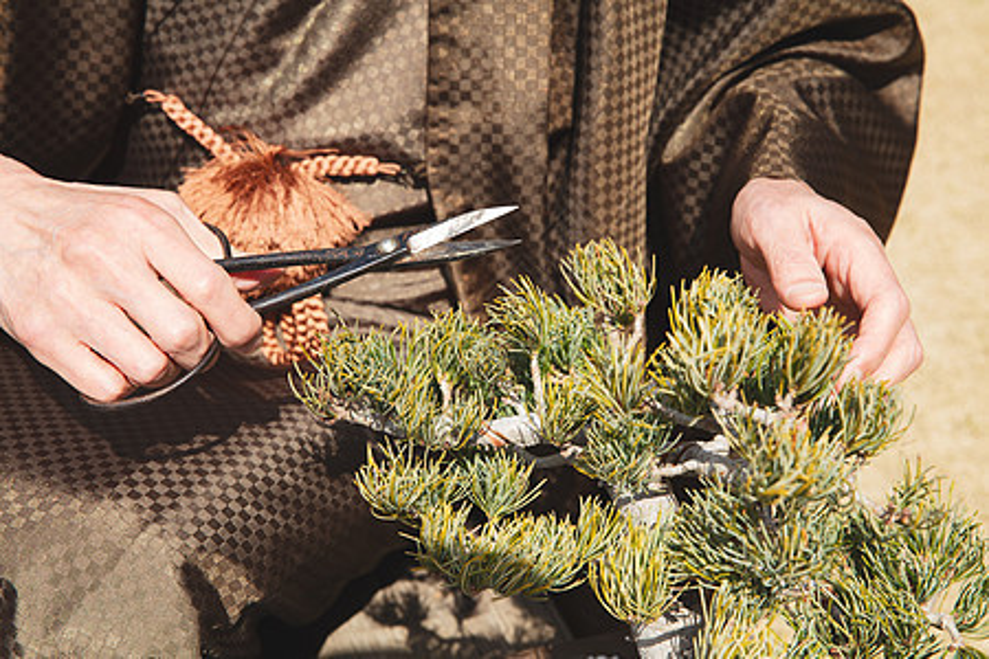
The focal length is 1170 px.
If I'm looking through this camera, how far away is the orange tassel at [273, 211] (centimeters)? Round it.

The orange tassel at [273, 211] sits about 57 centimeters away.

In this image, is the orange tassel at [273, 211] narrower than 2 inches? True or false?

false

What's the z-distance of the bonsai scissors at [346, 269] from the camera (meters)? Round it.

That's 0.47 meters.

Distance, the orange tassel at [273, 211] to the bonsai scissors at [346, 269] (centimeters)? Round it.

I get 11 centimeters.

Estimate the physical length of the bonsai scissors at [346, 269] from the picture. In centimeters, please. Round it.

Approximately 19 centimeters.

